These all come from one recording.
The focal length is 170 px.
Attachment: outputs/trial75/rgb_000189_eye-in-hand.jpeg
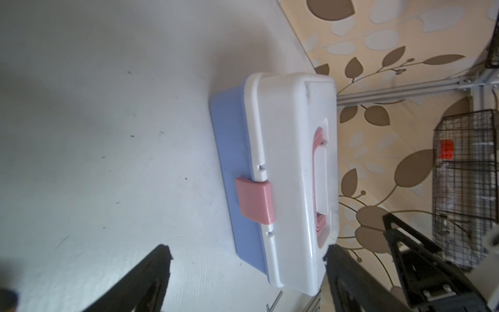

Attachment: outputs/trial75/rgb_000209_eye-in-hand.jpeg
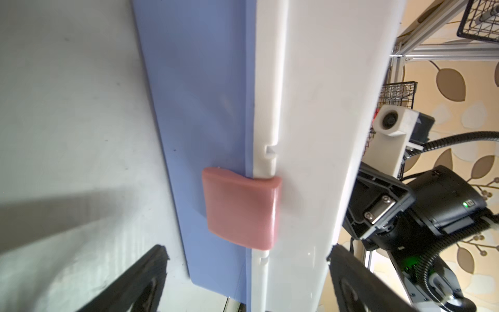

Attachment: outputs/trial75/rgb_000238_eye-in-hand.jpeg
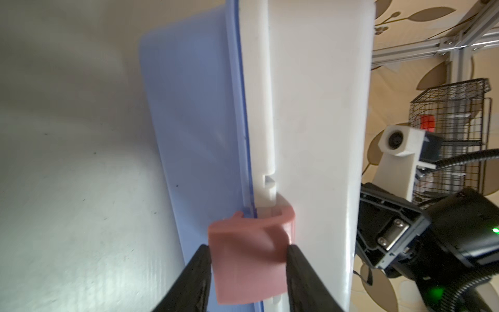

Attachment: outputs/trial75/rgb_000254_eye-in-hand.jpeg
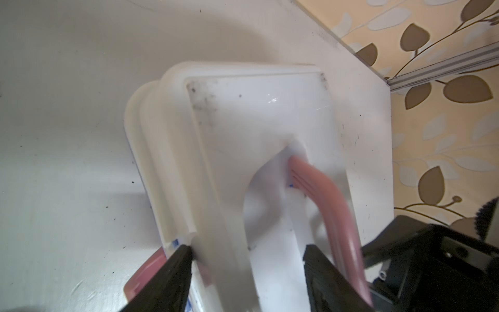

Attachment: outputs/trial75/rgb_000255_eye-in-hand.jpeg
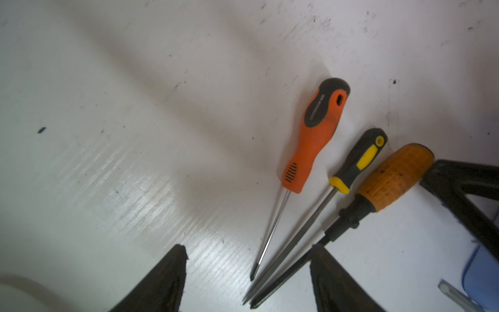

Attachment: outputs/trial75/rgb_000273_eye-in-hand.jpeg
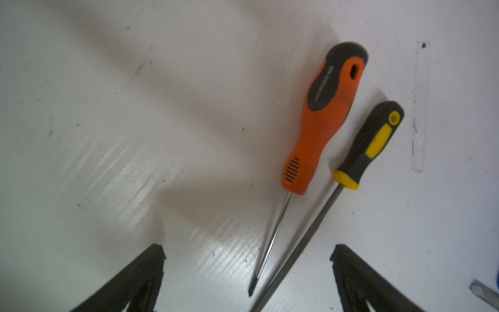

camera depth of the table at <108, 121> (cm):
9.3
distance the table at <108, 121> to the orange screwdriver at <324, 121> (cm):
11.6
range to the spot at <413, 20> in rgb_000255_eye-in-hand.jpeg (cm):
16.4
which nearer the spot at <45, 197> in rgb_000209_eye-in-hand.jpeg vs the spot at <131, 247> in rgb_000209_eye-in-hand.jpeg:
spot at <45, 197> in rgb_000209_eye-in-hand.jpeg
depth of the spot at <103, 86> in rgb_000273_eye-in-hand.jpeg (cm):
9.1
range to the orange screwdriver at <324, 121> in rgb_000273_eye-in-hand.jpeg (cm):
9.6
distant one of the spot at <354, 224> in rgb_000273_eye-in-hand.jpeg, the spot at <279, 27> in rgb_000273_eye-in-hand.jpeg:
spot at <354, 224> in rgb_000273_eye-in-hand.jpeg
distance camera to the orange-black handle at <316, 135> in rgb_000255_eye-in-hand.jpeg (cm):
12.4
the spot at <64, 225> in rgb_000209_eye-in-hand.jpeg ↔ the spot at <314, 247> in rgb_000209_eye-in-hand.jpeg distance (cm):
12.5
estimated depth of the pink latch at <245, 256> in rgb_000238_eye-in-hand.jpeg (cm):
8.9
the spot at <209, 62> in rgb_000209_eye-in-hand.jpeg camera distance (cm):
8.0
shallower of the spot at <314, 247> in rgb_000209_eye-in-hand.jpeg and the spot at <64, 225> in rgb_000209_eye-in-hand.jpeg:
spot at <64, 225> in rgb_000209_eye-in-hand.jpeg
